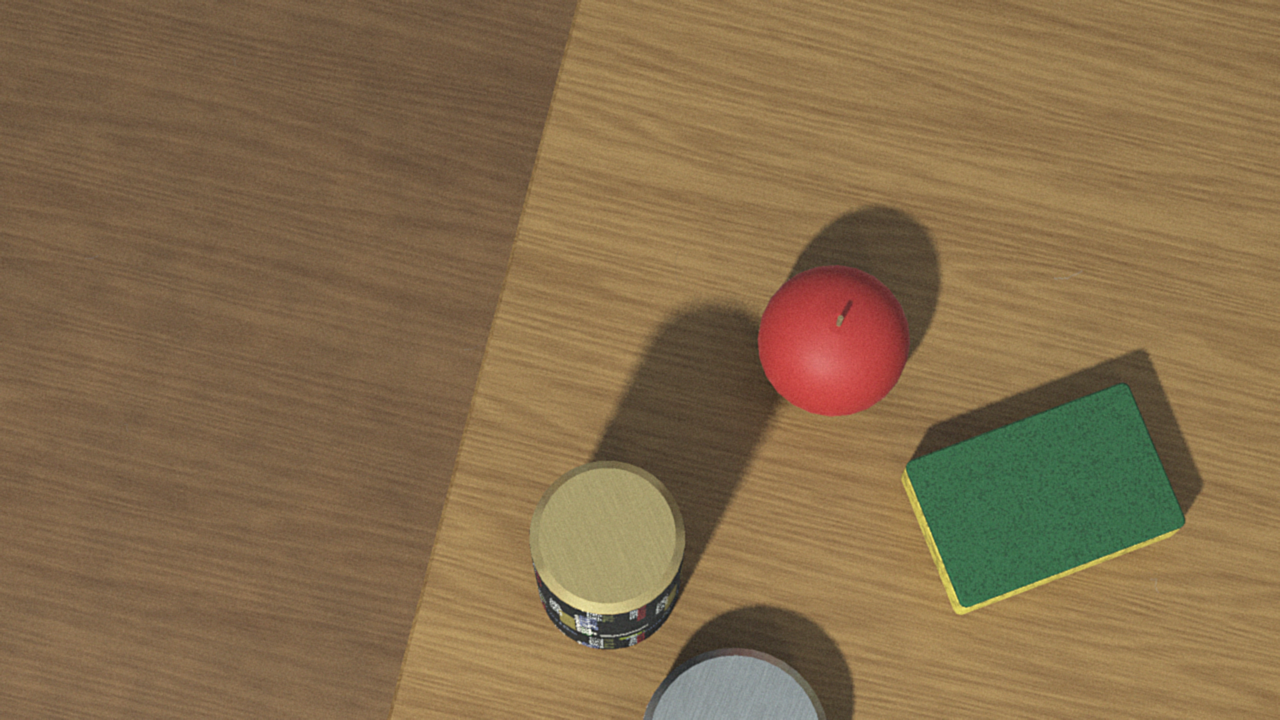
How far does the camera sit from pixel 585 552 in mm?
1174

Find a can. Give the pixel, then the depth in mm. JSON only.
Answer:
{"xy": [607, 554], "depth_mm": 1174}

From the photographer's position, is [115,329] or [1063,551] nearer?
[1063,551]

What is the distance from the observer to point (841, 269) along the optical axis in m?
1.276

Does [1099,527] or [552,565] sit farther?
[1099,527]

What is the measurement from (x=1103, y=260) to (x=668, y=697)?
0.300 metres

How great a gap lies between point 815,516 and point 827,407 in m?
0.060

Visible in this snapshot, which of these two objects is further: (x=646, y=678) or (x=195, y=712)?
(x=195, y=712)

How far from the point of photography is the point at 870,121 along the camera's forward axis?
4.418 ft

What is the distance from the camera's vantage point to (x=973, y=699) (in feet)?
4.206

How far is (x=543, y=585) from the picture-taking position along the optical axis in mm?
1187

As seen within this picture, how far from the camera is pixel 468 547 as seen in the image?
4.257 ft

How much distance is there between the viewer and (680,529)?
3.866ft

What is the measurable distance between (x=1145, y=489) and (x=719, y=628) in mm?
206

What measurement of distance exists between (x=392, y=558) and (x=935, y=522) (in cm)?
93.4

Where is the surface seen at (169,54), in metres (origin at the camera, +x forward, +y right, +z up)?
(2.239, -0.378, 0.246)

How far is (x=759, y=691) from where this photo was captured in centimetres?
124.7

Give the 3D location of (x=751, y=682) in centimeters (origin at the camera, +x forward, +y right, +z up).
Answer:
(124.8, 5.0, -14.5)
